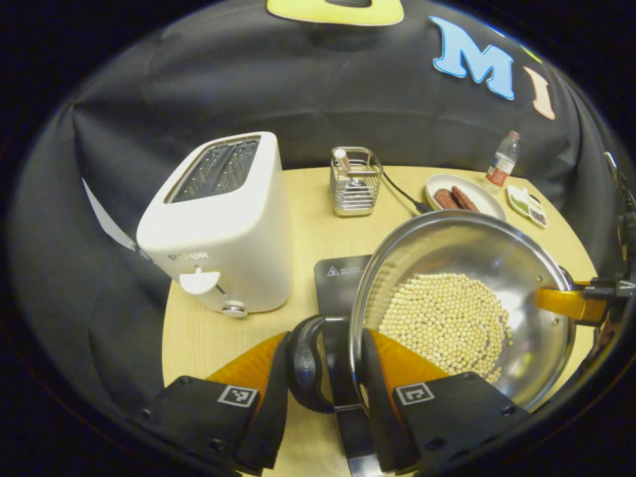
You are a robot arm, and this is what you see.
[request] Who is nearer to the camera, the spot at pixel [314, 113] or the shiny steel pot @ [482, 265]?
[reply] shiny steel pot @ [482, 265]
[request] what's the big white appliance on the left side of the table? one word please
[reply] toaster
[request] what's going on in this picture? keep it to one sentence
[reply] robot grippers are at a metal pan full of small pale round pieces on a light wooden table, with a white toaster, a wire basket and some dishes around it.
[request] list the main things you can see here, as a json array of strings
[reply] ["white toaster", "metal pan", "pale round beads or beans", "wire basket", "plate with reddish-brown sausage-like items", "bottle", "small divided dish", "table", "black curtain", "letter cutouts", "robot grippers"]
